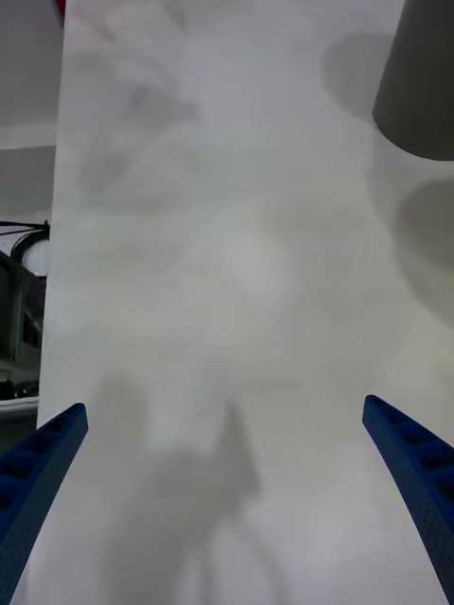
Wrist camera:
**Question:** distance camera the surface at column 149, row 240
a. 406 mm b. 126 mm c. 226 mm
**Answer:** a

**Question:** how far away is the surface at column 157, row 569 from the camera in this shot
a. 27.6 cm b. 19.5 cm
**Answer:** a

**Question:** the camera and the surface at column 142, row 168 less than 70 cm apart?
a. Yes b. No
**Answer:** a

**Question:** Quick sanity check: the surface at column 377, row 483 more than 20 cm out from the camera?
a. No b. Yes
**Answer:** b

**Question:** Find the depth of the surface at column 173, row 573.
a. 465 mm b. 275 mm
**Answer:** b

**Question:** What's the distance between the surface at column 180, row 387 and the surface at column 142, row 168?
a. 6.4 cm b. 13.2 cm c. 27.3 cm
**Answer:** c

